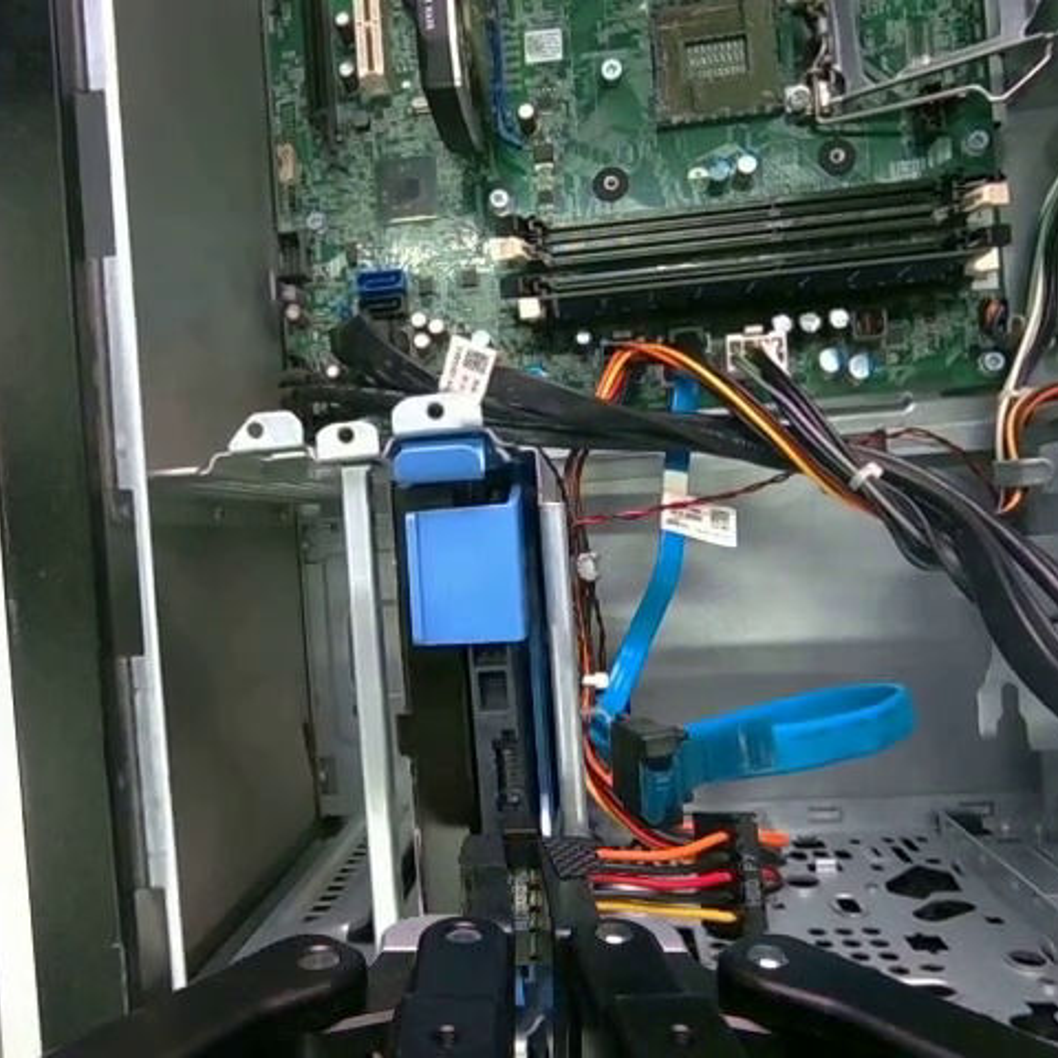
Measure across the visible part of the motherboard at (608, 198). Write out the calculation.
True span ≈ 24.1 cm
Edge pixels: (278, 198), (1006, 198)
Apparent span = 1006 − 278 = 728 px
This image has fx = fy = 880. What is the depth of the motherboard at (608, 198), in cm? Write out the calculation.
Distance from the camera = focal length × true span ÷ apparent span = 880 × 24.1 ÷ 728 = 29.1 cm
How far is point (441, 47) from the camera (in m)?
0.241
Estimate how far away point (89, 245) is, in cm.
16.6
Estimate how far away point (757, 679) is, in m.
0.315
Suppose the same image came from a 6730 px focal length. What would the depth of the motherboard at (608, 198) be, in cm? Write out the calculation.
Distance from the camera = focal length × true span ÷ apparent span = 6730 × 24.1 ÷ 728 = 222.8 cm
